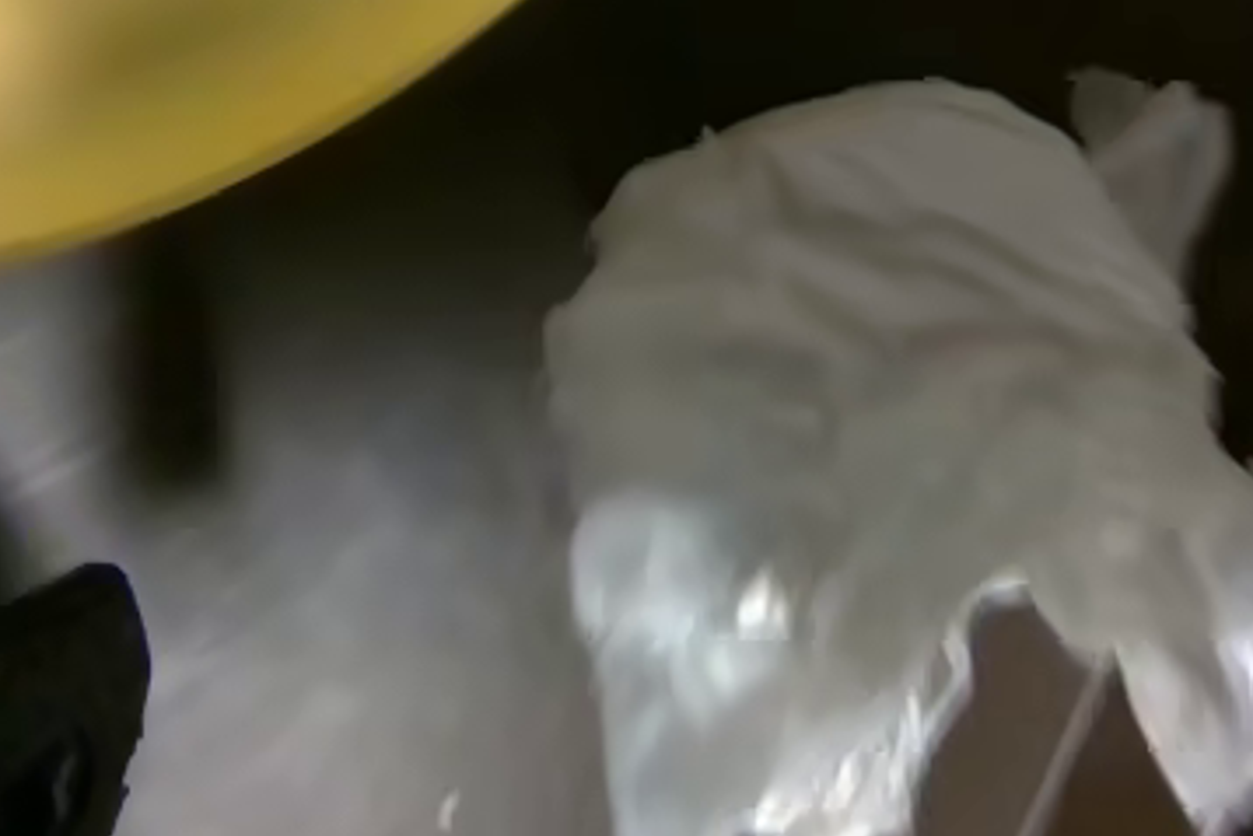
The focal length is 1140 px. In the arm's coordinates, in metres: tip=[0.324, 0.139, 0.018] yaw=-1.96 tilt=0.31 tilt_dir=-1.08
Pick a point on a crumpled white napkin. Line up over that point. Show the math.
Crumpled white napkin: pixel (876, 404)
Where the gripper would land: (687, 674)
Offset right in the image ≈ 0.017 m
Offset up in the image ≈ 0.022 m
Image right, in the arm's axes = (cos(yaw), sin(yaw)) = (cos(-1.96), sin(-1.96)) = (-0.379, -0.925)
Image up, in the arm's axes = (-sin(yaw), cos(yaw)) = (0.925, -0.379)
Move = offset right · image right + offset up · image up = 0.017 · (-0.379, -0.925) + 0.022 · (0.925, -0.379) = (0.014, -0.024) m
Goal = tip + move = (0.324, 0.139) + (0.014, -0.024) = (0.338, 0.115) m
Distance to move = √(0.014² + (-0.024)²) = 0.028 m
Lined up already (within 0.02 m)? 0.028 ≥ 0.02, so no
